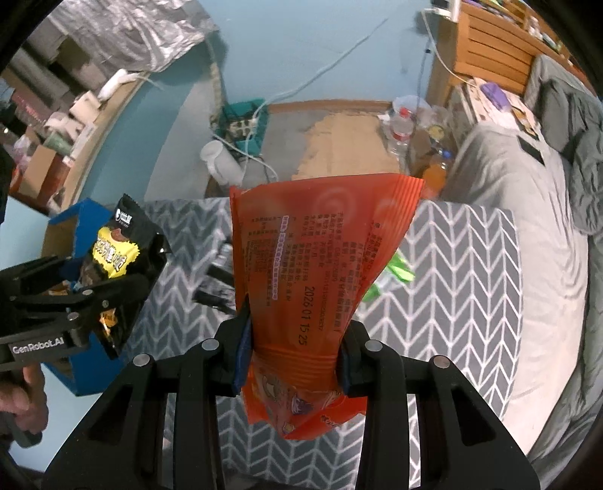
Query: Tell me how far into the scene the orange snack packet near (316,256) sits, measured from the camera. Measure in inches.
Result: The z-distance from the camera to the orange snack packet near (316,256) is 3.4 inches.
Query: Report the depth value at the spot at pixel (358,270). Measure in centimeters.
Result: The camera sees the spot at pixel (358,270) at a depth of 7.9 centimeters.
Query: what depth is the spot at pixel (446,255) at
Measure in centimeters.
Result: The z-distance from the camera to the spot at pixel (446,255) is 22.6 centimeters.
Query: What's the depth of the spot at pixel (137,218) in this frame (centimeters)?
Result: The spot at pixel (137,218) is at a depth of 14.7 centimeters.
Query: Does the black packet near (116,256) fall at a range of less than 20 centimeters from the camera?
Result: Yes
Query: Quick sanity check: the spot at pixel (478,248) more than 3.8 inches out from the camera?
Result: Yes
